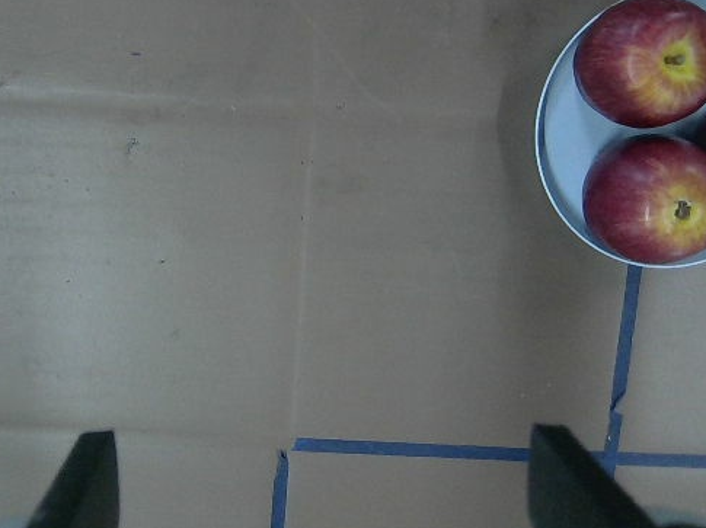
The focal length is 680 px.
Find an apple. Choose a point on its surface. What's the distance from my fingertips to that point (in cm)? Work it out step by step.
Where the fingertips would meet: at (319, 444), depth ≈ 16.0 cm
Apple: at (649, 61), depth ≈ 38.3 cm
Forward = object depth - fingertip depth = 38.3 - 16.0 = 22.3 cm
Right of the fingertips ≈ 20.4 cm
Down from the fingertips ≈ -13.7 cm
Distance = √(forward² + right² + down²) = √(22.3² + 20.4² + (-13.7)²) = 33.2 cm
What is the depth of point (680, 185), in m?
0.392
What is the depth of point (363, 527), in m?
0.491
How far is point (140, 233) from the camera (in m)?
0.464
